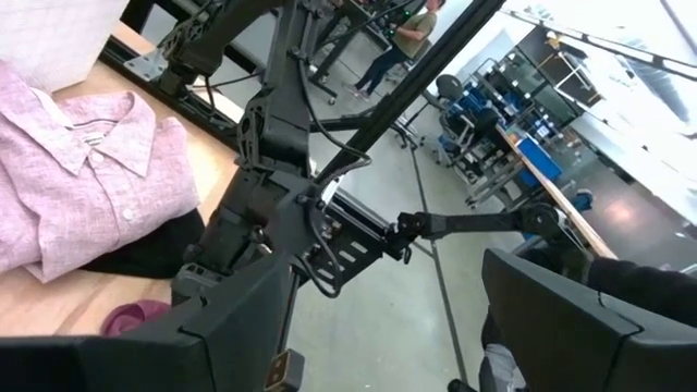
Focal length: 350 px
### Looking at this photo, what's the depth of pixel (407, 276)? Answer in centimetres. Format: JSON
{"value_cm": 276.2}

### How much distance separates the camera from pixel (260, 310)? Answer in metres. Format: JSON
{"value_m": 0.082}

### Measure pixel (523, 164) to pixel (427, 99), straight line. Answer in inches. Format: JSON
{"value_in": 67.6}

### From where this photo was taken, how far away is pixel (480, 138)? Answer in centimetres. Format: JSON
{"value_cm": 554.9}

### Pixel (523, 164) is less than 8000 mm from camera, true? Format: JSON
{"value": true}

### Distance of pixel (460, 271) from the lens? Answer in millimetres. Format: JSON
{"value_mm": 3476}

